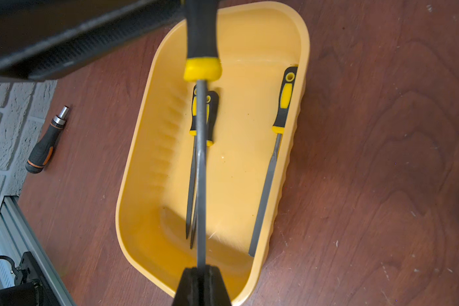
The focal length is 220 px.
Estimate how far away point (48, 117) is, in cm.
54.8
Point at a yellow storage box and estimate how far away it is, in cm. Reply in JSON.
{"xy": [302, 41], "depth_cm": 16.1}
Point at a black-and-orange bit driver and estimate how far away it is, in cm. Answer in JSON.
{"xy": [44, 143], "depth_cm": 47.0}
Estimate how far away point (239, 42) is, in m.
0.237
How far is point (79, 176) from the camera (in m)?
0.418
